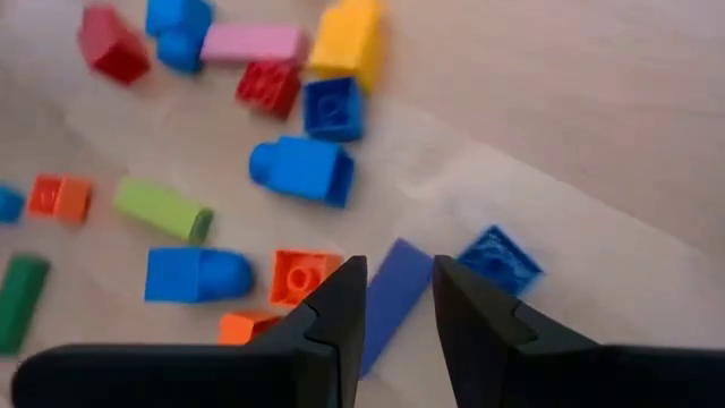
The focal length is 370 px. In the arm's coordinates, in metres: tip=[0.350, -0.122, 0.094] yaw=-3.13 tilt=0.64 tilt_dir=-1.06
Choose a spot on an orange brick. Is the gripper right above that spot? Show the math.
Orange brick: at (299, 275)
Where the gripper would land: (445, 273)
Error right in the picture ≈ -0.077 m
Error up in the picture ≈ -0.001 m
Picture right, in the arm's axes = (cos(yaw), sin(yaw)) = (cos(-3.13), sin(-3.13)) = (-1.000, -0.012)
Picture up, in the arm's axes = (-sin(yaw), cos(yaw)) = (0.012, -1.000)
Move = error right × picture right + error up × picture up = -0.077 × (-1.000, -0.012) + (-0.001) × (0.012, -1.000) = (0.077, 0.002) m
Target = tip + move = (0.350, -0.122) + (0.077, 0.002) = (0.427, -0.120) m
Distance to move = √(0.077² + 0.002²) = 0.077 m
Lined up (within 0.02 m)? 0.077 ≥ 0.02, so no
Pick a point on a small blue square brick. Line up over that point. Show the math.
Small blue square brick: at (500, 255)
Where the gripper would land: (445, 273)
Error right in the picture ≈ 0.029 m
Error up in the picture ≈ 0.008 m
Picture right, in the arm's axes = (cos(yaw), sin(yaw)) = (cos(-3.13), sin(-3.13)) = (-1.000, -0.012)
Picture up, in the arm's axes = (-sin(yaw), cos(yaw)) = (0.012, -1.000)
Move = error right × picture right + error up × picture up = 0.029 × (-1.000, -0.012) + 0.008 × (0.012, -1.000) = (-0.029, -0.008) m
Target = tip + move = (0.350, -0.122) + (-0.029, -0.008) = (0.321, -0.130) m
Distance to move = √((-0.029)² + (-0.008)²) = 0.030 m
Lined up before moving (within 0.02 m)? 0.030 ≥ 0.02, so no
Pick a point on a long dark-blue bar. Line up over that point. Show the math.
Long dark-blue bar: at (390, 297)
Where the gripper would land: (445, 273)
Error right in the picture ≈ -0.026 m
Error up in the picture ≈ -0.013 m
Picture right, in the arm's axes = (cos(yaw), sin(yaw)) = (cos(-3.13), sin(-3.13)) = (-1.000, -0.012)
Picture up, in the arm's axes = (-sin(yaw), cos(yaw)) = (0.012, -1.000)
Move = error right × picture right + error up × picture up = -0.026 × (-1.000, -0.012) + (-0.013) × (0.012, -1.000) = (0.026, 0.013) m
Target = tip + move = (0.350, -0.122) + (0.026, 0.013) = (0.376, -0.109) m
Distance to move = √(0.026² + 0.013²) = 0.029 m
Lined up before moving (within 0.02 m)? 0.029 ≥ 0.02, so no
